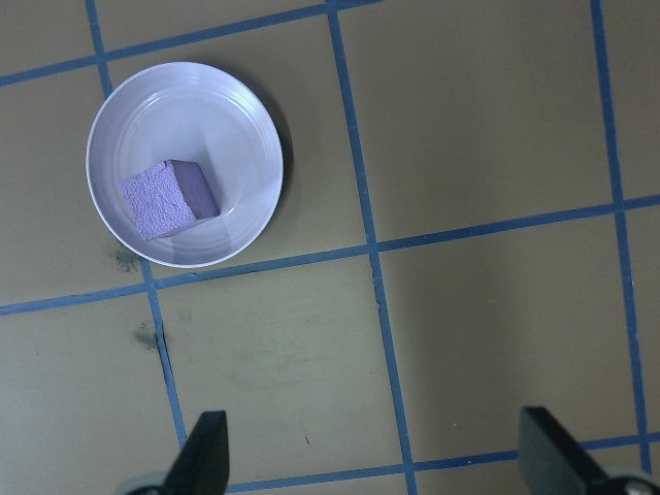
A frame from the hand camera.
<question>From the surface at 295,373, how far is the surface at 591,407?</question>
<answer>30.5 centimeters</answer>
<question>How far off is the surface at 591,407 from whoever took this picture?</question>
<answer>48.3 centimeters</answer>
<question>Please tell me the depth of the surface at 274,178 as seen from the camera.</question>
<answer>47.0 centimeters</answer>
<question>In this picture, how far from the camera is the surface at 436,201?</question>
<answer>47.4 centimeters</answer>
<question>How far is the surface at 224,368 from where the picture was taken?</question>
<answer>51.2 centimeters</answer>
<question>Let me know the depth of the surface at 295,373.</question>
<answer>50.6 centimeters</answer>
